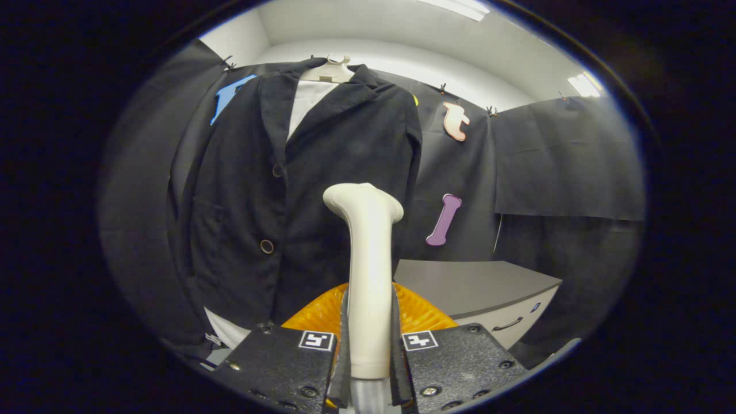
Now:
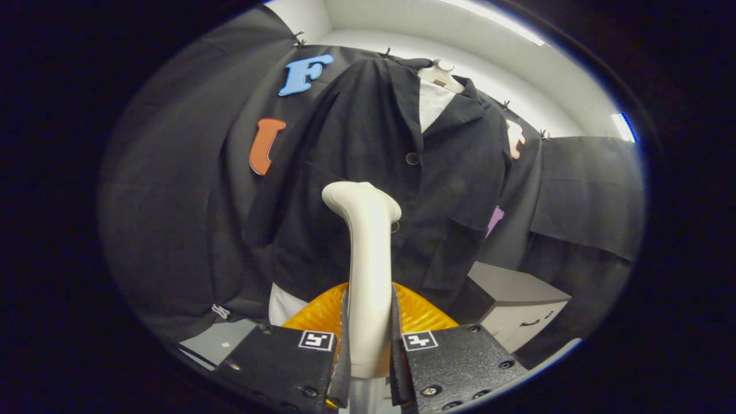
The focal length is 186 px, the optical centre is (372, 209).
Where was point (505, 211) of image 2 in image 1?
[461, 198]
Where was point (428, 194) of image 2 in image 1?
[296, 205]
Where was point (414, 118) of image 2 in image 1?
[280, 125]
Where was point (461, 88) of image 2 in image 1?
[350, 77]
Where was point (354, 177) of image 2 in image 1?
[224, 202]
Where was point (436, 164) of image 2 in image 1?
[303, 169]
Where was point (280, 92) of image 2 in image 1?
[211, 121]
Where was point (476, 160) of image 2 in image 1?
[361, 150]
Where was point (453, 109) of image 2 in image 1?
[327, 101]
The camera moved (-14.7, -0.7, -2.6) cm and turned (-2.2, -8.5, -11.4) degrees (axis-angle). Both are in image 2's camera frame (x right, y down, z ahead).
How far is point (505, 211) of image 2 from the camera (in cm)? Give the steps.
Match in image 1: (461, 198)
Lens distortion: too large to triangulate
Estimated depth ~ 87.0 cm
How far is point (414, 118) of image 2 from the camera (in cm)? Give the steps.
Match in image 1: (280, 125)
Lens distortion: too large to triangulate
Estimated depth ~ 27.1 cm
